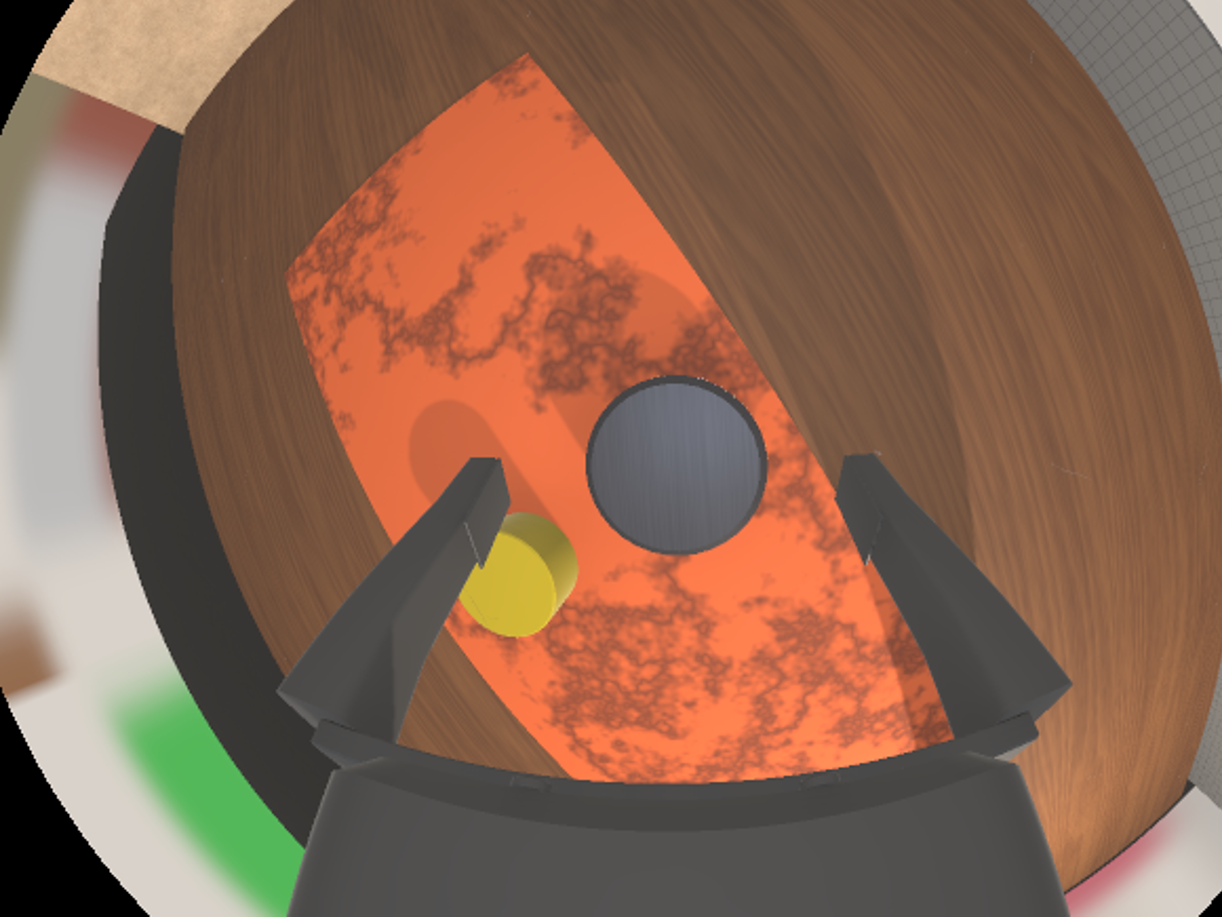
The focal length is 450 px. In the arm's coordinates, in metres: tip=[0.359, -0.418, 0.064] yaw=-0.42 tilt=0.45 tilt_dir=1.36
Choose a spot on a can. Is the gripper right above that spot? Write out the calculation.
Can: pixel (677, 464)
Where the gripper would land: (689, 450)
Offset right in the picture ≈ -0.006 m
Offset up in the picture ≈ -0.007 m
Picture right, in the arm's axes = (cos(yaw), sin(yaw)) = (cos(-0.42), sin(-0.42)) = (0.913, -0.408)
Picture up, in the arm's axes = (-sin(yaw), cos(yaw)) = (0.408, 0.913)
Move = offset right × picture right + offset up × picture up = -0.006 × (0.913, -0.408) + (-0.007) × (0.408, 0.913) = (-0.008, -0.004) m
Target = tip + move = (0.359, -0.418) + (-0.008, -0.004) = (0.351, -0.422) m
Length of the move = √((-0.008)² + (-0.004)²) = 0.009 m
Lined up (within 0.02 m)? 0.009 < 0.02, so yes
